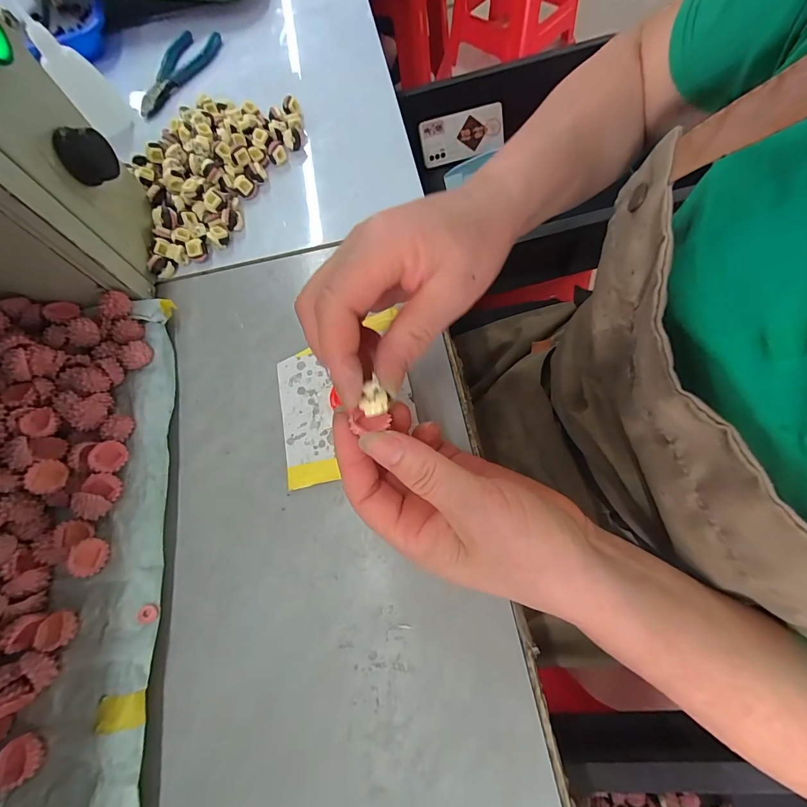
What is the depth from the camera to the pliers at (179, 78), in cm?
39.6
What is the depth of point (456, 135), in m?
0.73
